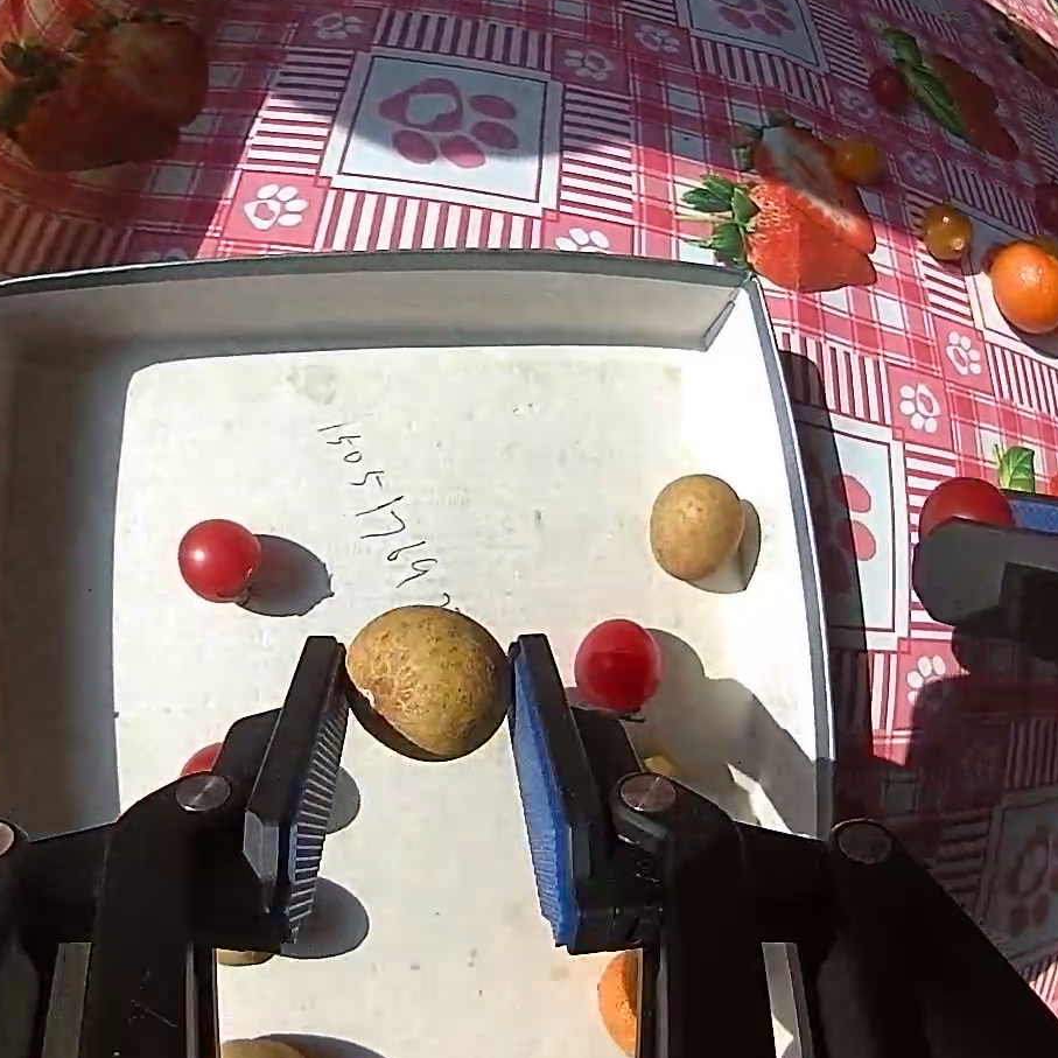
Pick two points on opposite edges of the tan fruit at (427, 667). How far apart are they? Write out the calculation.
Real size: about 2.5 cm
Edges: (427, 605), (427, 761)
Size in pixels = 761 - 605 = 156 px
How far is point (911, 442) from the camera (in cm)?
20.5
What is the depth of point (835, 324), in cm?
21.5
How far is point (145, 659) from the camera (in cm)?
16.8
